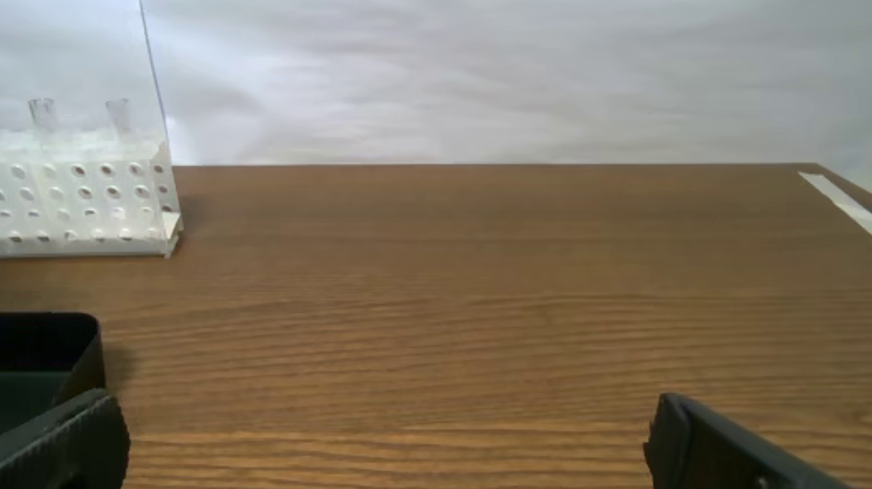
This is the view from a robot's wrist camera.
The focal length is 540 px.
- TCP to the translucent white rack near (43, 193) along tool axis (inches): 12
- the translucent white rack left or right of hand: left
